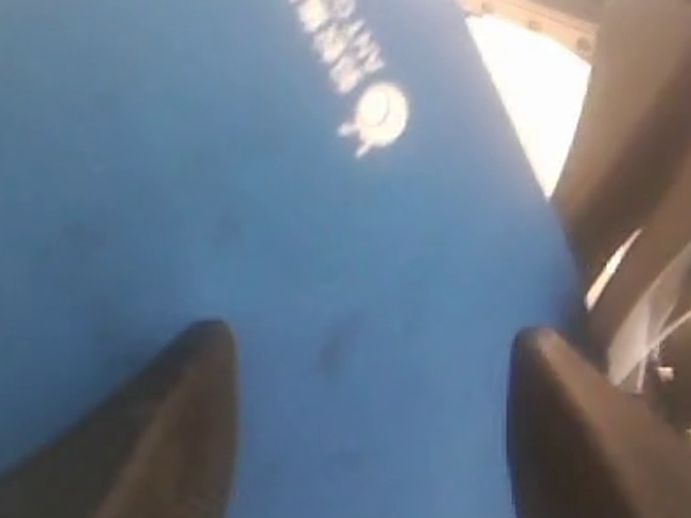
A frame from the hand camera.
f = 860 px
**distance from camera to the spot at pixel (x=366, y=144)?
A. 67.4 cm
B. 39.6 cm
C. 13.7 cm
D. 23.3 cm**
C

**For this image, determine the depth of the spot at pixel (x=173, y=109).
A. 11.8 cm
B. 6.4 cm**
A

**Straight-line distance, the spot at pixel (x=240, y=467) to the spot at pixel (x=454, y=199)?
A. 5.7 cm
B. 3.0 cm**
A

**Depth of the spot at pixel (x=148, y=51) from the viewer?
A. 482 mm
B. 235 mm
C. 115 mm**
C

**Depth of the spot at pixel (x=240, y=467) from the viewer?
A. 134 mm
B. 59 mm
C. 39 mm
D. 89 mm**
A

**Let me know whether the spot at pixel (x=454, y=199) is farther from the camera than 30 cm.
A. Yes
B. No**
B

